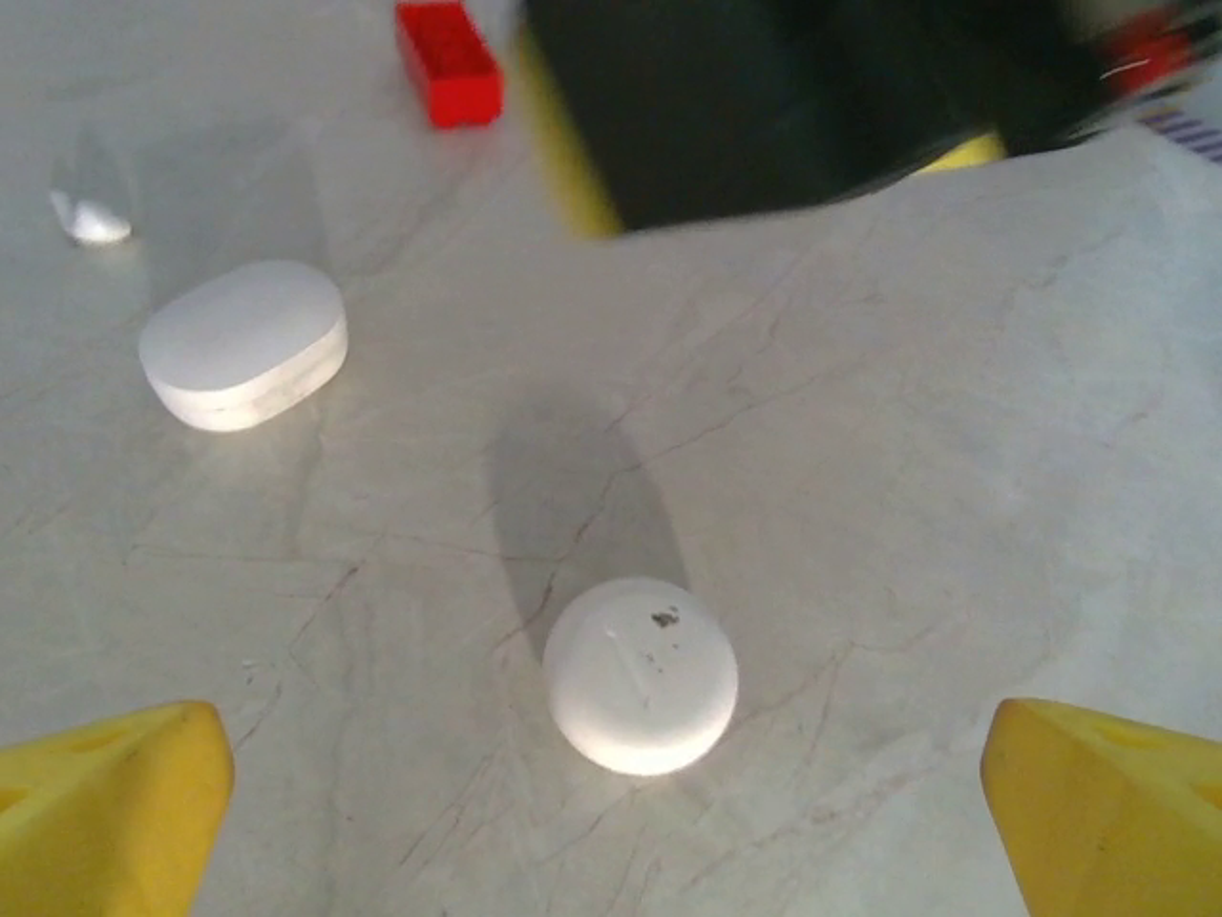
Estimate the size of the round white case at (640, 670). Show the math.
Actual size ≈ 4.8 cm
Edge pixels: (640, 577), (640, 774)
Apparent size = 774 - 577 = 197 px
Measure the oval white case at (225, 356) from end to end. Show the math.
Actual size ≈ 5.8 cm
Edge pixels: (155, 392), (343, 298)
Apparent size = sqrt((343 - 155)^2 + (392 - 298)^2) = 210 px
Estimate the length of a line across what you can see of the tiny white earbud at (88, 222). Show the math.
Actual size ≈ 2.5 cm
Edge pixels: (58, 214), (128, 233)
Apparent size = sqrt((128 - 58)^2 + (233 - 214)^2) = 73 px
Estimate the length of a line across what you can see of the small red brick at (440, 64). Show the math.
Actual size ≈ 3.4 cm
Edge pixels: (414, 73), (488, 50)
Apparent size = sqrt((488 - 414)^2 + (73 - 50)^2) = 77 px
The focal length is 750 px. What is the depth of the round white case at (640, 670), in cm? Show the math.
Depth = focal length * actual size / apparent size = 750 * 4.8 / 197 = 18.3 cm
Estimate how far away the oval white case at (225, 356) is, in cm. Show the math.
Depth = focal length * actual size / apparent size = 750 * 5.8 / 210 = 20.7 cm
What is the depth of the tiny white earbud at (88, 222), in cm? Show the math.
Depth = focal length * actual size / apparent size = 750 * 2.5 / 73 = 25.7 cm
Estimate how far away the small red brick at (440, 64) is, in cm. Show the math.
Depth = focal length * actual size / apparent size = 750 * 3.4 / 77 = 33.1 cm
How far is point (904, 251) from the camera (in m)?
0.324
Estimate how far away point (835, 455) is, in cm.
25.5
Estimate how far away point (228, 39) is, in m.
0.334
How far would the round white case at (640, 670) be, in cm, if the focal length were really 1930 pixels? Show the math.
Depth = focal length * actual size / apparent size = 1930 * 4.8 / 197 = 47.0 cm
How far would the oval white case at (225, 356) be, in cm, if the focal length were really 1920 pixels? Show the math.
Depth = focal length * actual size / apparent size = 1920 * 5.8 / 210 = 53.0 cm
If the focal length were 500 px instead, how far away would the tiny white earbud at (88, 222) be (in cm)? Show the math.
Depth = focal length * actual size / apparent size = 500 * 2.5 / 73 = 17.1 cm
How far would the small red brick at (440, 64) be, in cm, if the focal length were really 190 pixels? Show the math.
Depth = focal length * actual size / apparent size = 190 * 3.4 / 77 = 8.4 cm
